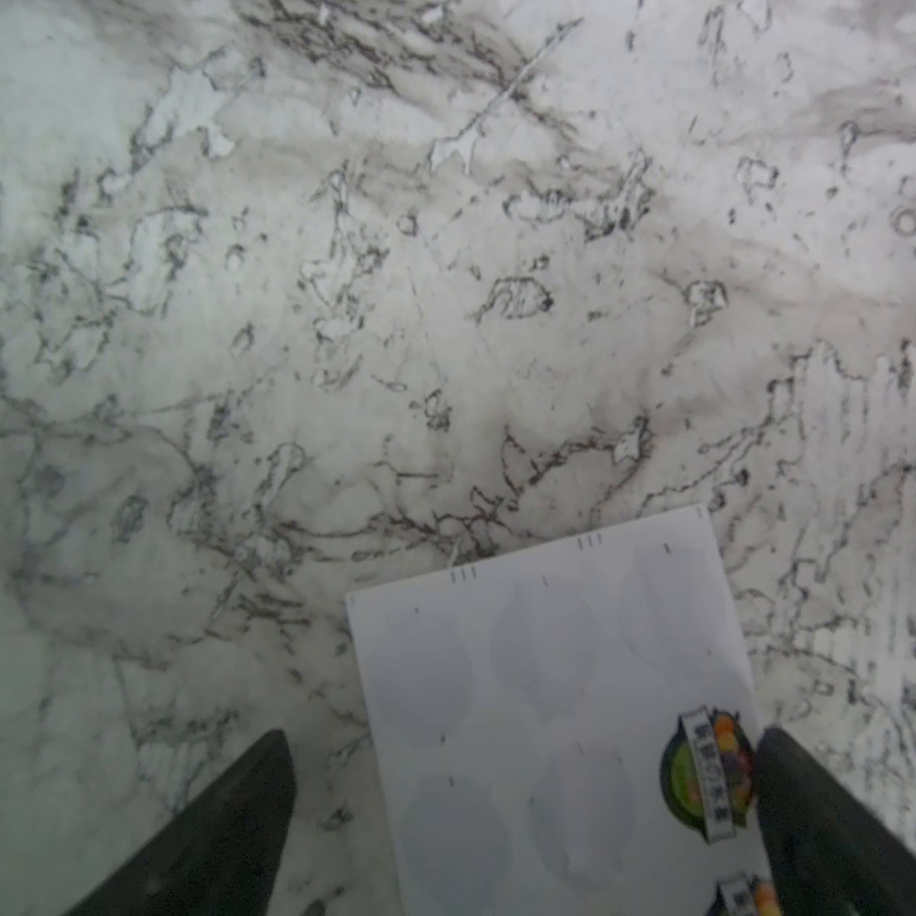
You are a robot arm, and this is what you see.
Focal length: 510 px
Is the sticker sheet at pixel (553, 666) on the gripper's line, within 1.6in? Yes.
